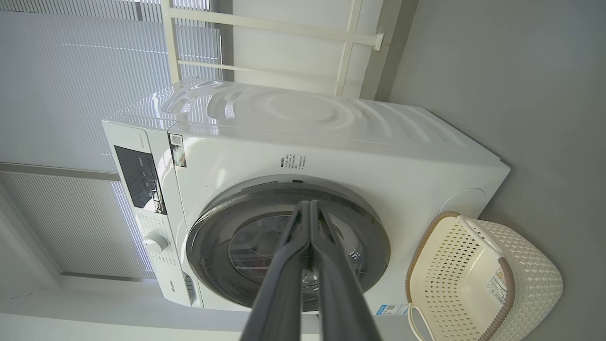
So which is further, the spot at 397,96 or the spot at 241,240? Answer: The spot at 397,96
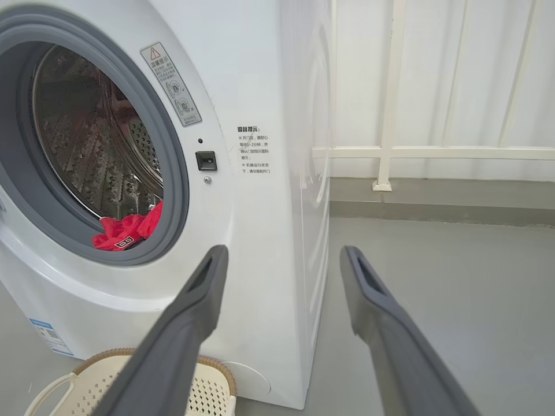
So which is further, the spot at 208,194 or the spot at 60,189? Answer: The spot at 60,189
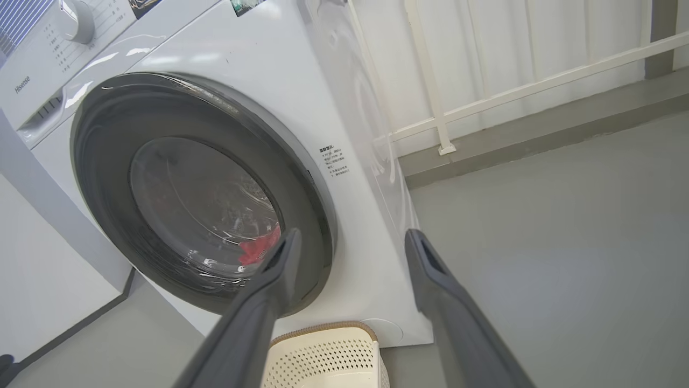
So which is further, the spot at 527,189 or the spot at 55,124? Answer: The spot at 527,189
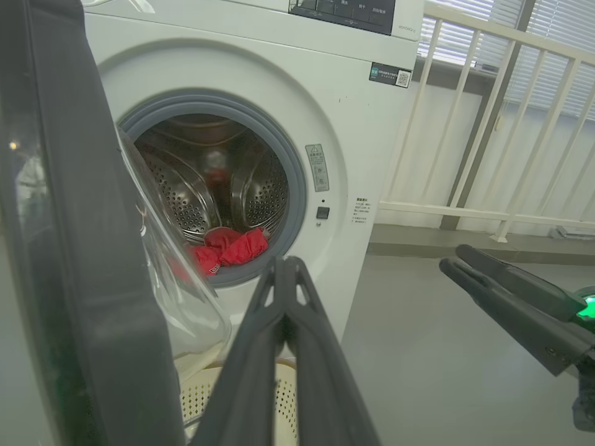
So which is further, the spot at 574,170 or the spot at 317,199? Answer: The spot at 574,170
